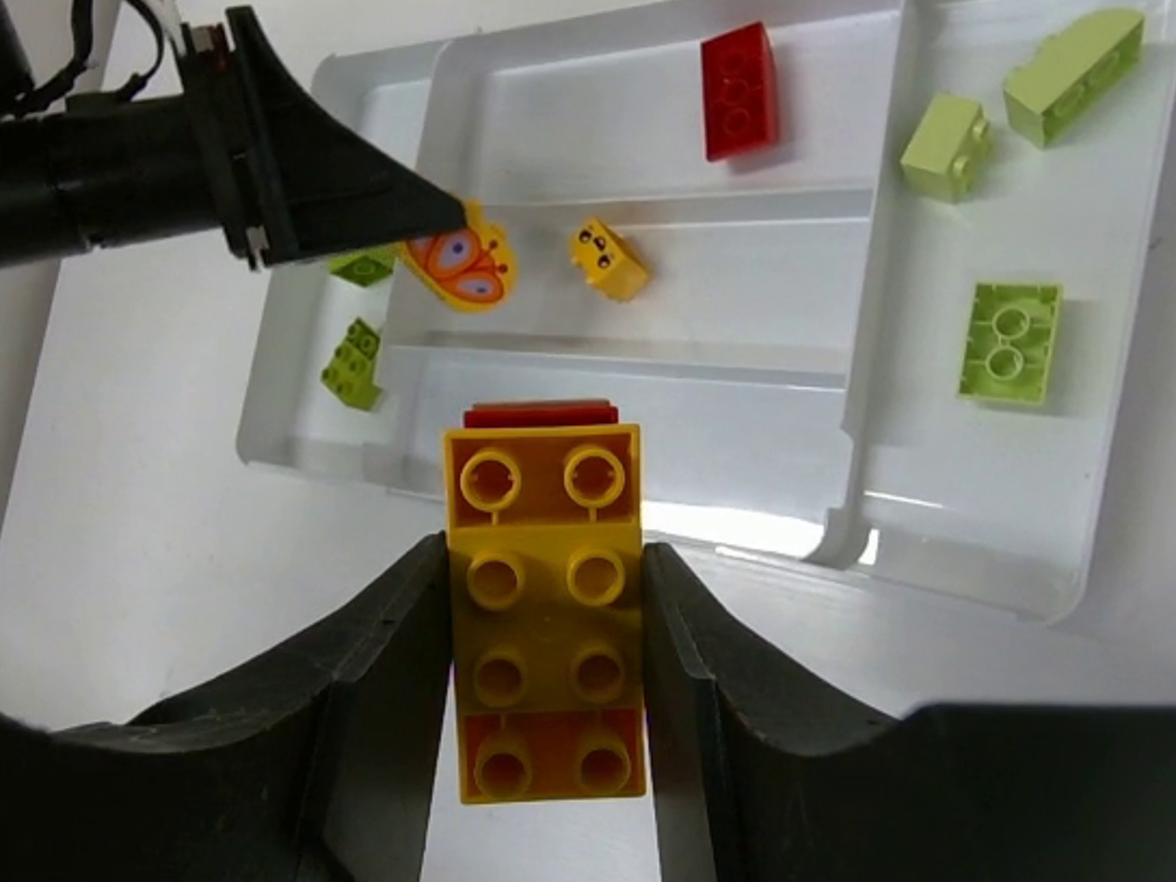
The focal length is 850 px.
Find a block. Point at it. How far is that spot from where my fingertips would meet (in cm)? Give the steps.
Where the fingertips would meet: pixel (547, 559), depth ≈ 14.9 cm
Block: pixel (1077, 65), depth ≈ 31.9 cm
Ahead = object depth - fingertip depth = 31.9 - 14.9 = 17.0 cm
Right of the fingertips ≈ 19.5 cm
Down from the fingertips ≈ -16.5 cm
Distance = √(ahead² + right² + down²) = √(17.0² + 19.5² + (-16.5)²) = 30.7 cm
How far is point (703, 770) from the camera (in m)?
0.070
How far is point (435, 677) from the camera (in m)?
0.124
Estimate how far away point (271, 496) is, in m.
0.561
